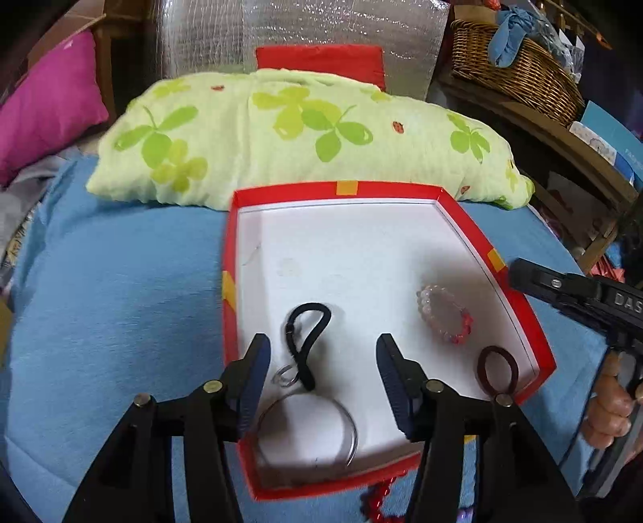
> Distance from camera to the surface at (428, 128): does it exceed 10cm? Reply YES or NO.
YES
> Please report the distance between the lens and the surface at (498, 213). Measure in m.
I'd estimate 0.35m.
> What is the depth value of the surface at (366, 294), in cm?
It's roughly 20cm from the lens.
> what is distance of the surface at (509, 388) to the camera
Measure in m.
It's roughly 0.15m from the lens.
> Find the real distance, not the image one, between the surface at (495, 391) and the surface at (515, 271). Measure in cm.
Around 10cm.
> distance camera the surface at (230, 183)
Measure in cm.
About 25cm from the camera.
